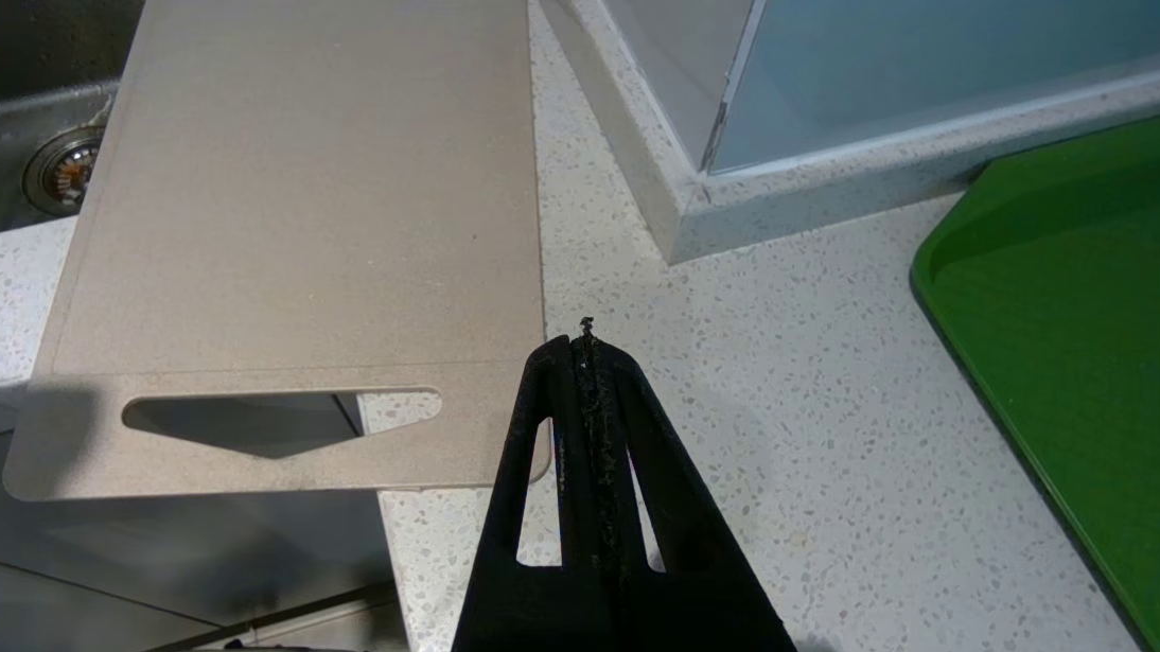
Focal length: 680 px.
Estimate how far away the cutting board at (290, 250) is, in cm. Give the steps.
True span ~ 26.2 cm
Edge pixels: (70, 250), (539, 250)
Span in the image = 539 - 70 = 469 px
Distance from the camera = focal length * true span / span in the image = 680 * 26.2 / 469 = 38.0 cm
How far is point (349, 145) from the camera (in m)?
0.41
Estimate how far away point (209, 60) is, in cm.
43.7
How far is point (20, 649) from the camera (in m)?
0.84
